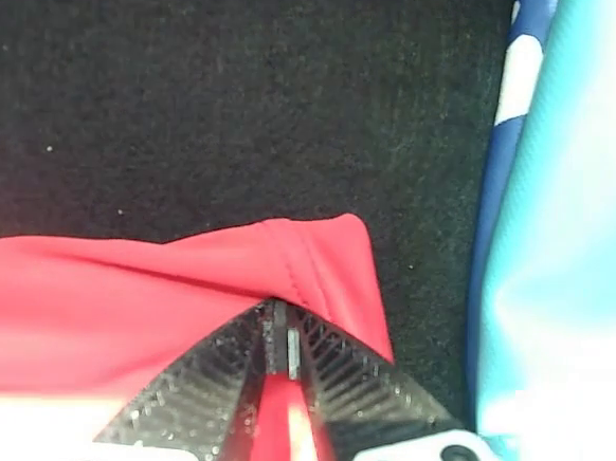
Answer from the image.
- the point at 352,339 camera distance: 0.111 m
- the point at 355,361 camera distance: 0.104 m
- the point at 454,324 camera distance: 0.141 m
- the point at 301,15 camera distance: 0.141 m
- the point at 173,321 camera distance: 0.124 m
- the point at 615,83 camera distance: 0.111 m
